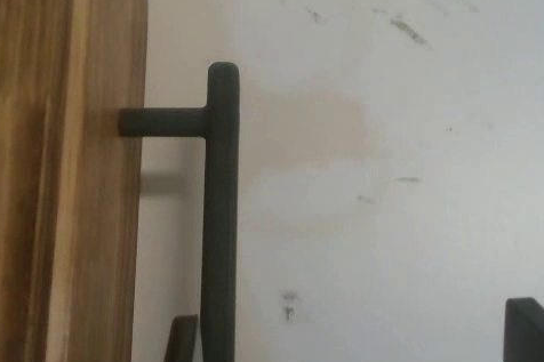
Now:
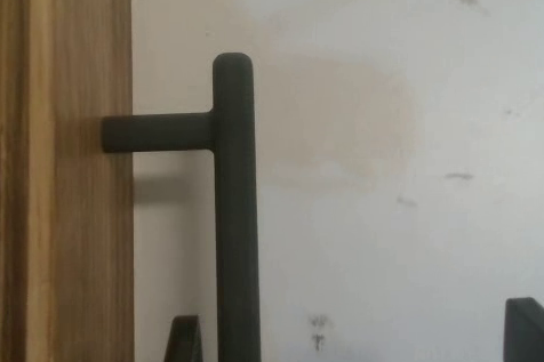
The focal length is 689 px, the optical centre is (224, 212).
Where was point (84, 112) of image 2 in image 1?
[106, 97]
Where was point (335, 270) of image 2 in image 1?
[305, 252]
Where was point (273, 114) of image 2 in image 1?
[258, 125]
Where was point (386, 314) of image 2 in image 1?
[346, 290]
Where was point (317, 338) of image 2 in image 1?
[287, 310]
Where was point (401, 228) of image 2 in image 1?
[360, 220]
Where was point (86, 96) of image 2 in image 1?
[108, 87]
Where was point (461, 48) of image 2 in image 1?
[412, 78]
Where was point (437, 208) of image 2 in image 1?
[390, 204]
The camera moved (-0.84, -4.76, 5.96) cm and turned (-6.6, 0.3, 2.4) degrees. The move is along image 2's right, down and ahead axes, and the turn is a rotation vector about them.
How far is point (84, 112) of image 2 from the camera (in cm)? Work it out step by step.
Match in image 1: (106, 97)
Lens distortion: small
Corrected for the turn = (106, 97) rotated by (6.6, -0.3, -2.4) degrees = (93, 19)
Parallax in y = 19 - 112 = -93 px
Pixels from centre = 19 - 212 = -193 px
Depth = (focal length · move down - pixels from centre · move ahead) / parallax = (689 · (-4.76) - (-193) · 5.96) / (-93) = (-3279.64 - (-1150.28)) / (-93) = -2129.36 / (-93) = 22.9 cm
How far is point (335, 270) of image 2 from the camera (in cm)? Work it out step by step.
Match in image 1: (305, 252)
Lens distortion: small
Corrected for the turn = (305, 252) rotated by (6.6, -0.3, -2.4) degrees = (301, 169)
Parallax in y = 169 - 270 = -101 px
Pixels from centre = 169 - 212 = -43 px
Depth = (focal length · move down - pixels from centre · move ahead) / parallax = (689 · (-4.76) - (-43) · 5.96) / (-101) = (-3279.64 - (-256.28)) / (-101) = -3023.36 / (-101) = 29.9 cm
